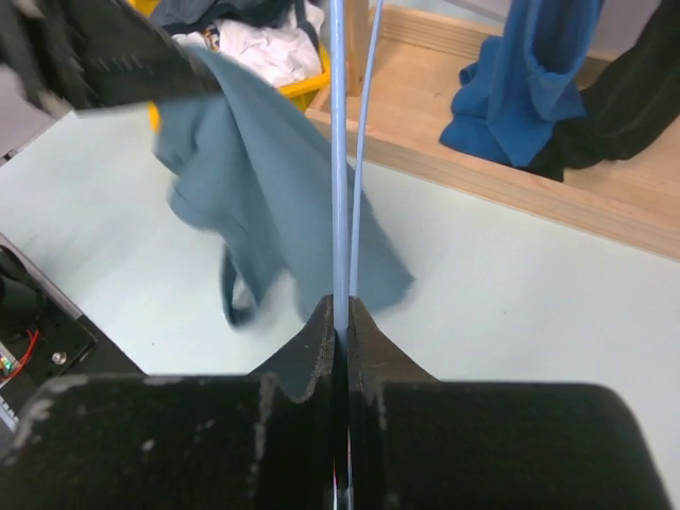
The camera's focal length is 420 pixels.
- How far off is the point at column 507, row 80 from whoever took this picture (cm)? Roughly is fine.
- ~40 centimeters.
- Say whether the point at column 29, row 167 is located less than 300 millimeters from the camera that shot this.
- No.
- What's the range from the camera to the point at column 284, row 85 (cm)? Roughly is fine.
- ~53 centimeters.
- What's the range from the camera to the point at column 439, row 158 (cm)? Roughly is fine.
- ~49 centimeters.
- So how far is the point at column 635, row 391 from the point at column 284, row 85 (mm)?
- ~527 millimeters.
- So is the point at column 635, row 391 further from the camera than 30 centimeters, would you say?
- Yes.
